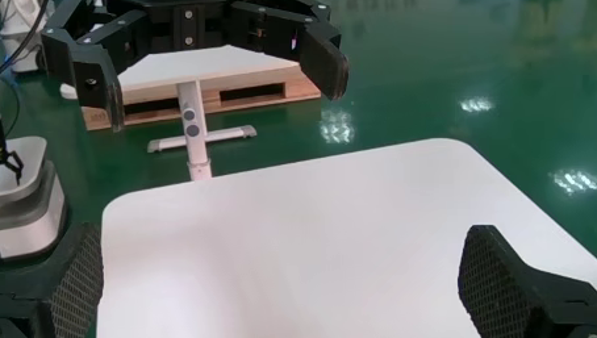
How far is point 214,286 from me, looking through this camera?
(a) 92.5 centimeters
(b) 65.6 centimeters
b
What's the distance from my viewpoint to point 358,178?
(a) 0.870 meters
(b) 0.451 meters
a
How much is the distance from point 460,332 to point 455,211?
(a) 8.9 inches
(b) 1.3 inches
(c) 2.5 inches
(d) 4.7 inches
a
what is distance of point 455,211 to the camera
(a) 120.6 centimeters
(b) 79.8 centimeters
b
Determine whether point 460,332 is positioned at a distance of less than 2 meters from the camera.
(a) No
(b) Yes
b
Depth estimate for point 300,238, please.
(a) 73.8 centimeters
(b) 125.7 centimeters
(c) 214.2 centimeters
a
